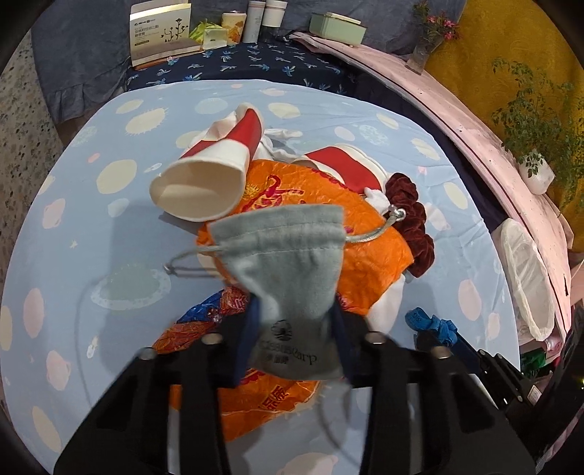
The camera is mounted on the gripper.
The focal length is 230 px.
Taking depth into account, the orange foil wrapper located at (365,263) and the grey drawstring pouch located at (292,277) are 1.6 inches apart.
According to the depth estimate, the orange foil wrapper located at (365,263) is 4.6 inches from the camera.
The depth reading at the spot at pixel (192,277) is 5.8 inches.
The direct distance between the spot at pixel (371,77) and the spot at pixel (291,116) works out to 22.6 inches.
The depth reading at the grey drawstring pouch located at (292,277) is 4.2 inches.
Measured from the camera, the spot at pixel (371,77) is 23.4 inches away.
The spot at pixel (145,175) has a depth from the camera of 7.2 inches.
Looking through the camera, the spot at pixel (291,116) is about 10.7 inches away.
